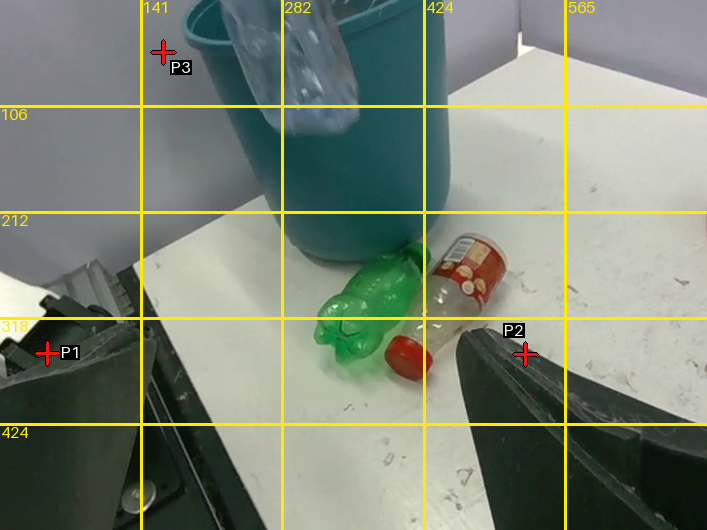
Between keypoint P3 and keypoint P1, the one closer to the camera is keypoint P1.
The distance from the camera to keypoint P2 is five inches.
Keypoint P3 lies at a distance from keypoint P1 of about fifteen inches.
